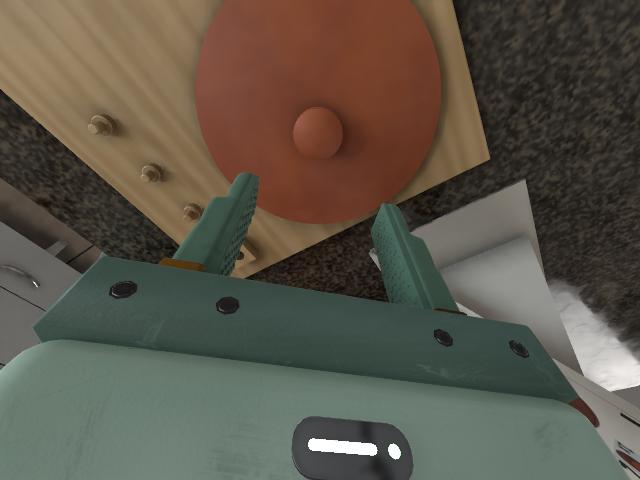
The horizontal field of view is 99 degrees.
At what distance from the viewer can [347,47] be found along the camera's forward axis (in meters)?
0.208

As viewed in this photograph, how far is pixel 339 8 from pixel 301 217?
0.181 meters

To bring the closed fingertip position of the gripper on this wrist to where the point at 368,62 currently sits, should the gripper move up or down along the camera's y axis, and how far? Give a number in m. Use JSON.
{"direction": "up", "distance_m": 0.119}

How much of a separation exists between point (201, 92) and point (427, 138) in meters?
0.204

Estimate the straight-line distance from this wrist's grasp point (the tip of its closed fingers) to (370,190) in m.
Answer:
0.144

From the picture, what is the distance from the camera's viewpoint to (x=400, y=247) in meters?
0.118

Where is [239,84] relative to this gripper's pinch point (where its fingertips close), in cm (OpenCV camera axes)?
(-6.5, -10.7, 7.2)

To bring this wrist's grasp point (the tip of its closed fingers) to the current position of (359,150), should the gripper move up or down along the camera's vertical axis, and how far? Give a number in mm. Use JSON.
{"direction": "up", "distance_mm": 63}

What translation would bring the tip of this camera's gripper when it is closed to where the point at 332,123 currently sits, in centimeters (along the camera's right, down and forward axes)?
(1.0, -7.1, 6.1)

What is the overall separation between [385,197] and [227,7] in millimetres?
206

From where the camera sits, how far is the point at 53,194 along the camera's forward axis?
1.044 ft

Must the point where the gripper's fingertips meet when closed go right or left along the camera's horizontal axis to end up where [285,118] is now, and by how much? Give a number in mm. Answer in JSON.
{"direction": "left", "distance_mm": 29}

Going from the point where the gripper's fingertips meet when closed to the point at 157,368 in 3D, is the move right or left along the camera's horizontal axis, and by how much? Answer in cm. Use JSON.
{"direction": "left", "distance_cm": 2.6}

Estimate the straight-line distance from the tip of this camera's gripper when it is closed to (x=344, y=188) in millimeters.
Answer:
133

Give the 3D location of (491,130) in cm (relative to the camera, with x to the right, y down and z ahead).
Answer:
(17.2, -11.0, 27.5)

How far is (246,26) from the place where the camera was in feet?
0.668

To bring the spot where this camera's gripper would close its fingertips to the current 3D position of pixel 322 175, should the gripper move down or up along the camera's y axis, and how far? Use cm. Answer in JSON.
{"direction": "up", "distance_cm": 4.4}

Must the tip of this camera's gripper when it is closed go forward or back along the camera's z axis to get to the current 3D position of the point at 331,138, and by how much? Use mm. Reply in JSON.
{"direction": "forward", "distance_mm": 65}

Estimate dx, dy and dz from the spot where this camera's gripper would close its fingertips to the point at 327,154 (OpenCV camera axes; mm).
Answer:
(7, -52, 76)

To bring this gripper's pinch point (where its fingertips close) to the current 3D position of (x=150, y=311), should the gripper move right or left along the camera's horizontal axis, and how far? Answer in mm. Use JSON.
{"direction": "left", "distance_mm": 32}
